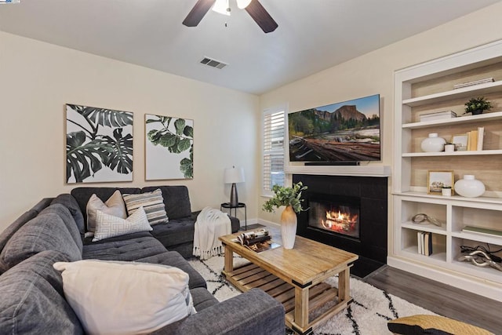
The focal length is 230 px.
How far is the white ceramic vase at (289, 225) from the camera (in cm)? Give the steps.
Endpoints: (288, 205), (288, 249)
True span ≈ 40.0 cm
Span in the image = 249 - 205 = 44 px
Depth = focal length · true span / span in the image = 230 · 40.0 / 44 = 209.1 cm
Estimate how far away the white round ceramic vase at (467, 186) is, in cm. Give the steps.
Endpoints: (453, 186), (485, 186)
True span ≈ 30.6 cm
Span in the image = 485 - 453 = 32 px
Depth = focal length · true span / span in the image = 230 · 30.6 / 32 = 219.9 cm
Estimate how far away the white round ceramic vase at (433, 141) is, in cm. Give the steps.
Endpoints: (420, 143), (446, 143)
True span ≈ 27.5 cm
Span in the image = 446 - 420 = 26 px
Depth = focal length · true span / span in the image = 230 · 27.5 / 26 = 243.3 cm
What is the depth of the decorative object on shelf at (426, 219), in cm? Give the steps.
Endpoints: (411, 219), (441, 223)
True span ≈ 35.8 cm
Span in the image = √((441 - 411)² + (223 - 219)²) = 30 px
Depth = focal length · true span / span in the image = 230 · 35.8 / 30 = 274.5 cm
